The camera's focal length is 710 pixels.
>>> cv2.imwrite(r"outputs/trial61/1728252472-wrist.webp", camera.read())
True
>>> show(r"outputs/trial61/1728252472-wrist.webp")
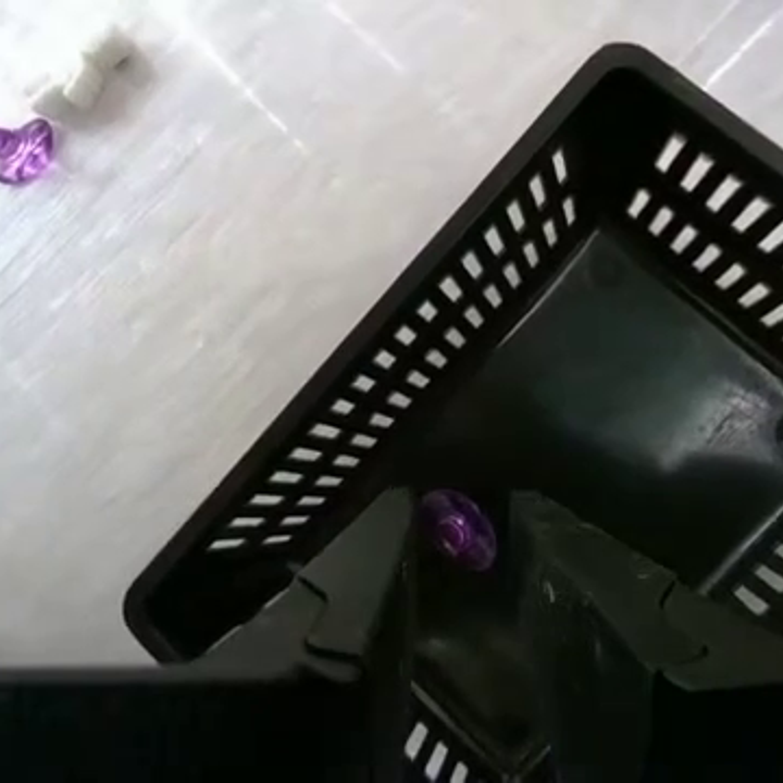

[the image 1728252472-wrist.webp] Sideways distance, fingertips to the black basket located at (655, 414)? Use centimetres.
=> To be in line with the black basket located at (655, 414), the fingertips should slide 5.4cm right.
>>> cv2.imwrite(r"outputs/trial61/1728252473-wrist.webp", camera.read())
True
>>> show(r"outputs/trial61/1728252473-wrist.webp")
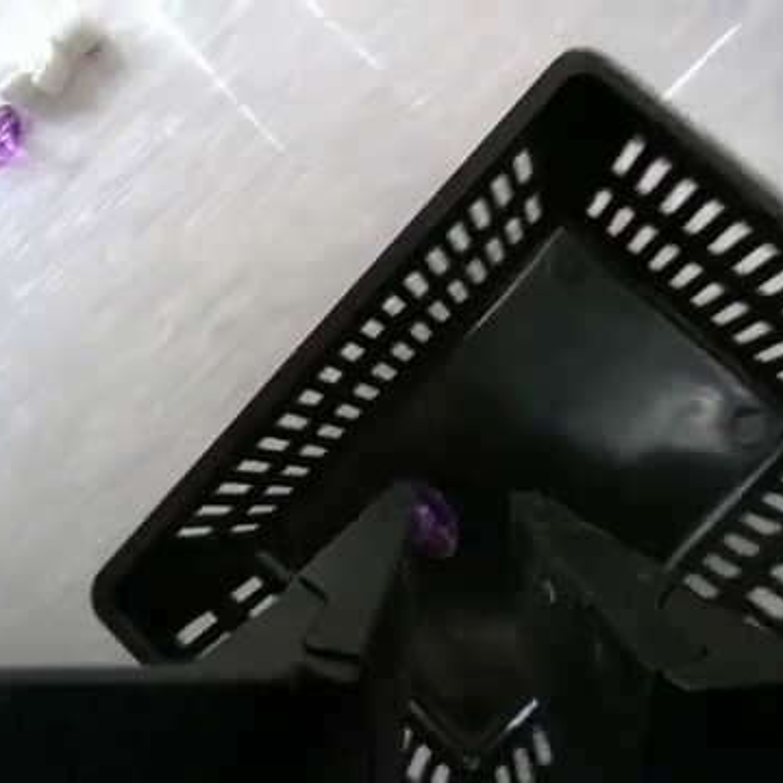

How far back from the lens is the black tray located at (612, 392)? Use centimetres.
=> Measured from the camera, the black tray located at (612, 392) is 18.5cm away.
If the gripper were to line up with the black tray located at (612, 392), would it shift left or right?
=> Relative to the end effector, the black tray located at (612, 392) falls on the right.
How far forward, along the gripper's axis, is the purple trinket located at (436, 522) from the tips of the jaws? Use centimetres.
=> Along the tool axis, the purple trinket located at (436, 522) sits beyond the tool tip by 6.7cm.
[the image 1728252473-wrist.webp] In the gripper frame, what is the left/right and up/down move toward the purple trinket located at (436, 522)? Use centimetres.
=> The sideways and vertical offset from the gripper's axis to the purple trinket located at (436, 522) is 0.1cm left and 3.9cm down.
